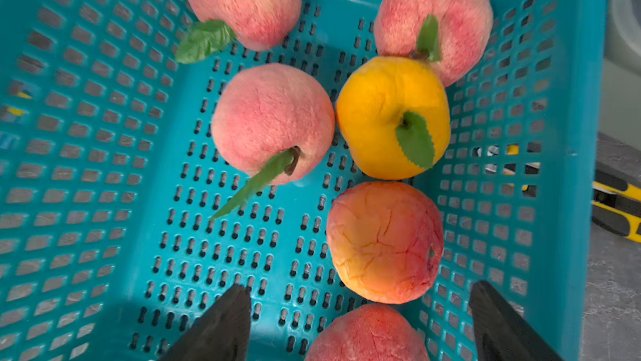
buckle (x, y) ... buckle not visible
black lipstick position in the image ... can't see any black lipstick
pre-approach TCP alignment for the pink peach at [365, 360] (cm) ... right 0.2; down 7.0
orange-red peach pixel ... [384, 241]
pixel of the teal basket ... [65, 119]
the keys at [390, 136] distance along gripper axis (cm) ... keys not visible
